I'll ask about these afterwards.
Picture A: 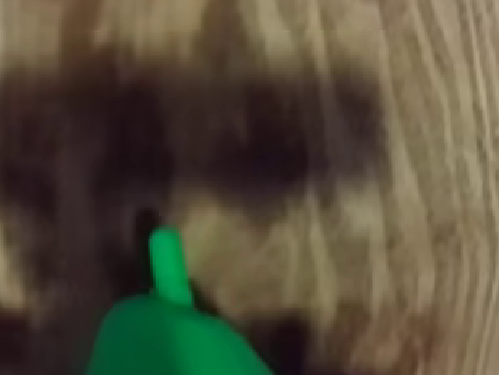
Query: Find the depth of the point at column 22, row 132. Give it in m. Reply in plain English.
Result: It's roughly 0.165 metres from the lens.
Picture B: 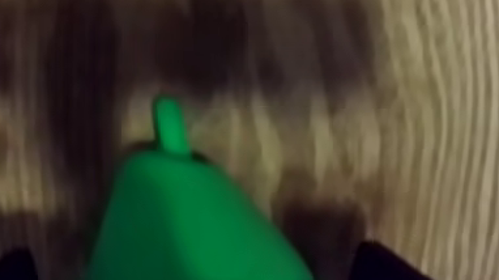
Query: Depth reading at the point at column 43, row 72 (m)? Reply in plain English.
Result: Close to 0.154 metres.
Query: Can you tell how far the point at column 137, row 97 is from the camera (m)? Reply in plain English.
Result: 0.159 metres from the camera.
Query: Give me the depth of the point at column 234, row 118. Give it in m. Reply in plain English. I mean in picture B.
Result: Estimated at 0.162 metres.
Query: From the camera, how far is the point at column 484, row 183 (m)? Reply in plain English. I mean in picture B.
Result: Close to 0.168 metres.
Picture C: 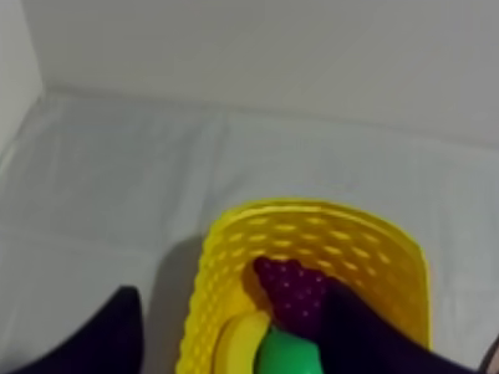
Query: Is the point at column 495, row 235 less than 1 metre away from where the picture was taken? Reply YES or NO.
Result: YES
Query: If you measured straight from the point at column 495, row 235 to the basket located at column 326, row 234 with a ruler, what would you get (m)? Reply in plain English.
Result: That's roughly 0.250 metres.
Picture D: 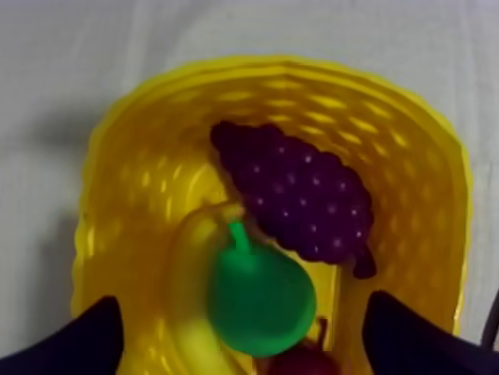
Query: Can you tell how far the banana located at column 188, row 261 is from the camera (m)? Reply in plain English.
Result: The camera is 0.250 metres from the banana located at column 188, row 261.
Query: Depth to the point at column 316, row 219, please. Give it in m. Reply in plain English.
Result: Maybe 0.237 metres.
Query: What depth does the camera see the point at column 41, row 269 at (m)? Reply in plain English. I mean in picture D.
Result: 0.292 metres, roughly.
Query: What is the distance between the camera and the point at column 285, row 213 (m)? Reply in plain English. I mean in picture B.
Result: Its depth is about 0.169 metres.
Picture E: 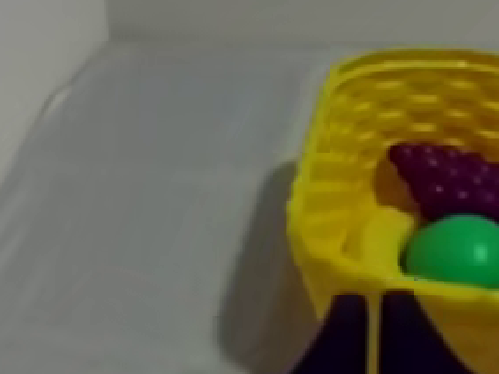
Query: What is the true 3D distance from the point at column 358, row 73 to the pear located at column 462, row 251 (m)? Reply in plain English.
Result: Looks like 0.147 metres.
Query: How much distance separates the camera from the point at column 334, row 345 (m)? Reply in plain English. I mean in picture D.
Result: It's 0.255 metres away.
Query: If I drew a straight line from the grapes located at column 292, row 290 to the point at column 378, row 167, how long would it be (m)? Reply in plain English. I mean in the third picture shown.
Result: Looks like 0.226 metres.
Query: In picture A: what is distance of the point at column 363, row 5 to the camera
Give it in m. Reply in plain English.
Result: Around 0.166 metres.
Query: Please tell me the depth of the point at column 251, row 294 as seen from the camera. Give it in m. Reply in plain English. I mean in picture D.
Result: Estimated at 0.238 metres.
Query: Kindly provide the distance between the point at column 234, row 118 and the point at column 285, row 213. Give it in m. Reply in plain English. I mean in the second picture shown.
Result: Best guess: 0.037 metres.
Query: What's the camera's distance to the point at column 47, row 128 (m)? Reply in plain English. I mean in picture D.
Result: It's about 0.298 metres away.
